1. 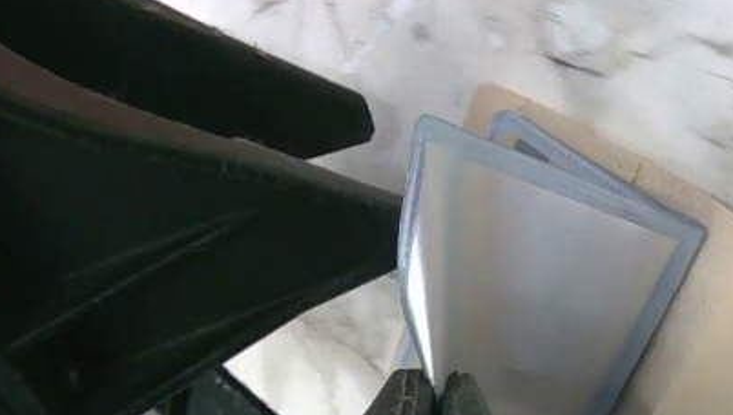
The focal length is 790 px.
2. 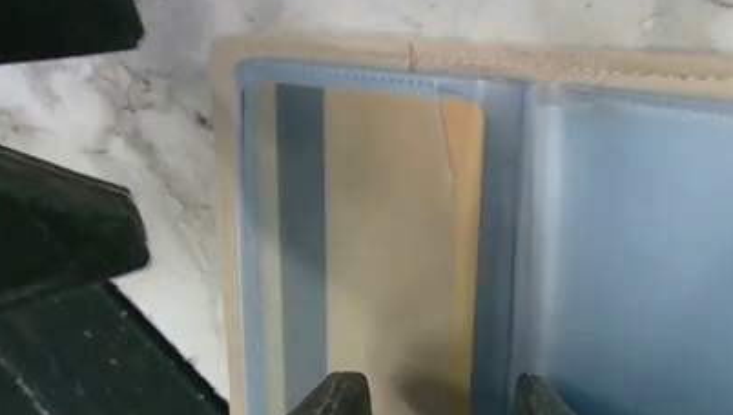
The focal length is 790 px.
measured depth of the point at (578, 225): 0.133 m
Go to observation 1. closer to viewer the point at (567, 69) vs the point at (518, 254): the point at (518, 254)
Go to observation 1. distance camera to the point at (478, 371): 0.137 m
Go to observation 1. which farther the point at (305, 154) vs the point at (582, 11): the point at (305, 154)
